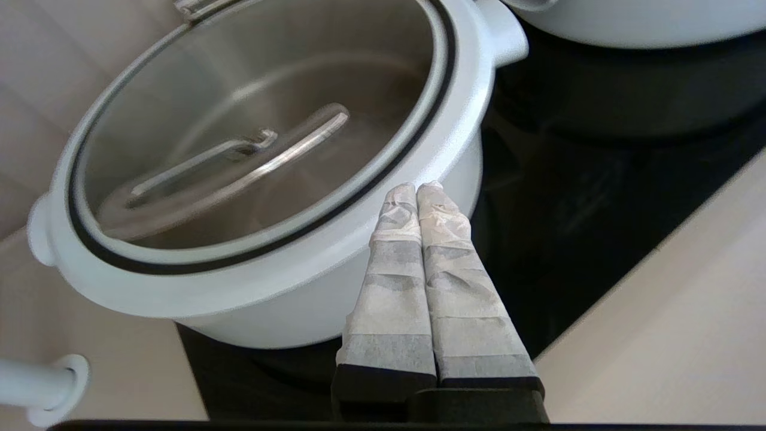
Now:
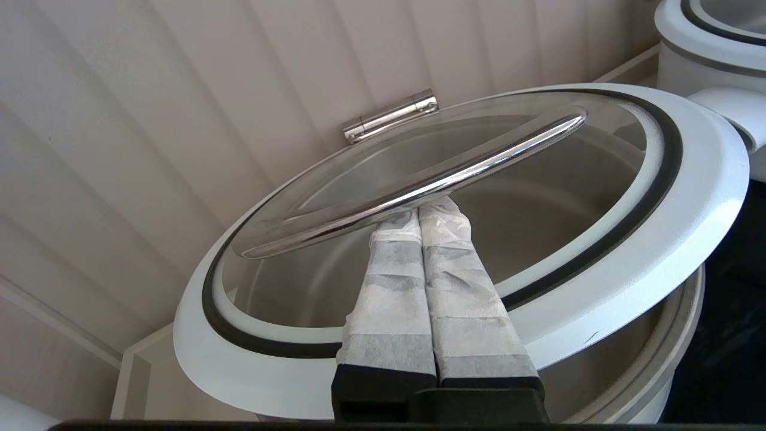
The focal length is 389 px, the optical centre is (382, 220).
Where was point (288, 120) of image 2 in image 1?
out of view
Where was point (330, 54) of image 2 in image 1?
out of view
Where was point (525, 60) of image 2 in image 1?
out of view
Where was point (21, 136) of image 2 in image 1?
out of view
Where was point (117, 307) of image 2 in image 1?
out of view
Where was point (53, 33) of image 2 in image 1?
out of view
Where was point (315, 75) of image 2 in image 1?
out of view
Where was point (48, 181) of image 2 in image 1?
out of view
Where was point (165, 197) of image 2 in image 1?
out of view
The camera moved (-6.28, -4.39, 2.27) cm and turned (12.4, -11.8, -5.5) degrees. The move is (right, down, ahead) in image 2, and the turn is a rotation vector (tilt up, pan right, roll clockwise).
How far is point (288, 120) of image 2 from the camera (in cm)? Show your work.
In image 1: out of view, so can't triangulate
Depth ≈ 44.0 cm
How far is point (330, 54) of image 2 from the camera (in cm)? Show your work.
In image 1: out of view, so can't triangulate
Depth ≈ 42.1 cm
